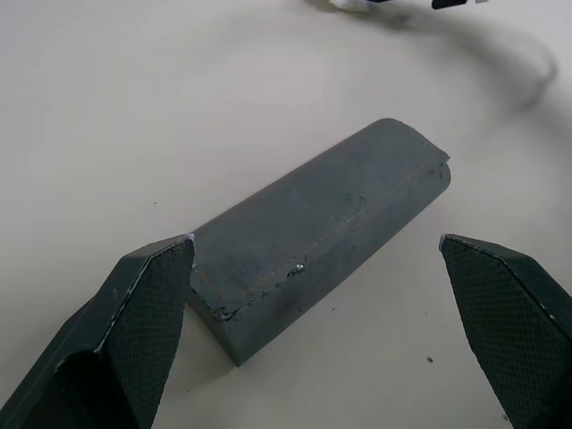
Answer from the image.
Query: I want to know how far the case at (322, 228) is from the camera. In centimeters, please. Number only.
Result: 14.0
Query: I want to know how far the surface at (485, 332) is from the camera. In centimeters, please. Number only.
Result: 7.8
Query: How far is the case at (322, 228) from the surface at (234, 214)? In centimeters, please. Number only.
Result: 3.8
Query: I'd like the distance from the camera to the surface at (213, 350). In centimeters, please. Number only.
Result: 14.1
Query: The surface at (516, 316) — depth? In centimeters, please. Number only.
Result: 6.7
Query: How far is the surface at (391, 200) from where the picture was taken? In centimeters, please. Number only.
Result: 15.5
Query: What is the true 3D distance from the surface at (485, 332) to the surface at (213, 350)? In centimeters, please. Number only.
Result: 10.1
